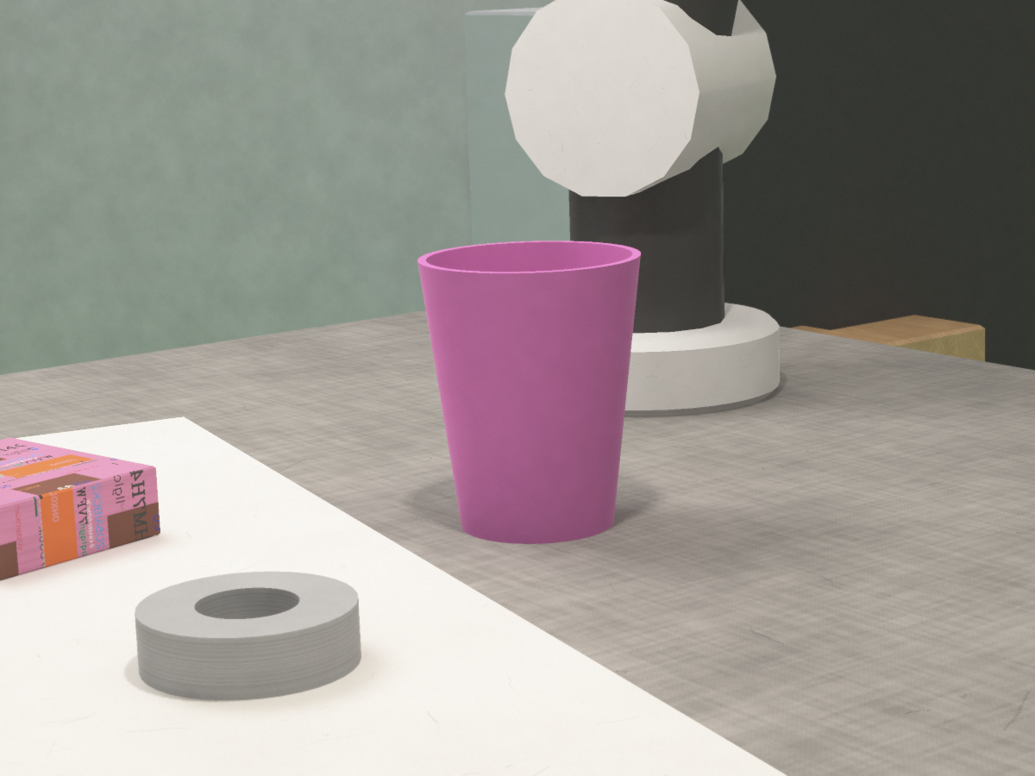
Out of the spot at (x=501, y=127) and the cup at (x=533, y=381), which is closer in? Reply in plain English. Closer: the cup at (x=533, y=381)
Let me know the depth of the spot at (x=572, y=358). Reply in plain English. The camera is 762 millimeters from the spot at (x=572, y=358).
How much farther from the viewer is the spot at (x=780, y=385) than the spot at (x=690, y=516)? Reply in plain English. 230 millimeters.
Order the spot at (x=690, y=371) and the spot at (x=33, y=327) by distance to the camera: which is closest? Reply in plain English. It looks like the spot at (x=690, y=371) is nearer.
